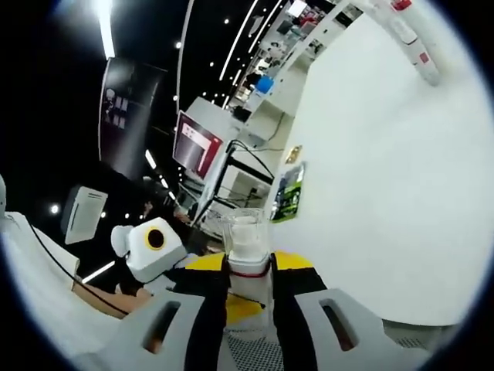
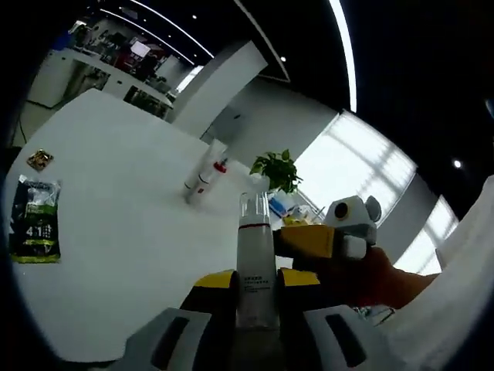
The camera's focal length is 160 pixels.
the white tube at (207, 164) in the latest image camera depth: 418 millimetres
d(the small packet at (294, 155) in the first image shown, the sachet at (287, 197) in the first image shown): 154 millimetres
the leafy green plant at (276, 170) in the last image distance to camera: 1201 millimetres
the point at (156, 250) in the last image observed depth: 234 millimetres
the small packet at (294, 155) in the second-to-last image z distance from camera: 482 millimetres
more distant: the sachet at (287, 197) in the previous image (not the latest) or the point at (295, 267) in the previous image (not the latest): the sachet at (287, 197) in the previous image (not the latest)
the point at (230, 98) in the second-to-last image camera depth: 4962 millimetres
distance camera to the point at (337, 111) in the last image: 2534 millimetres
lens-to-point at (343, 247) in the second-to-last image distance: 189 millimetres
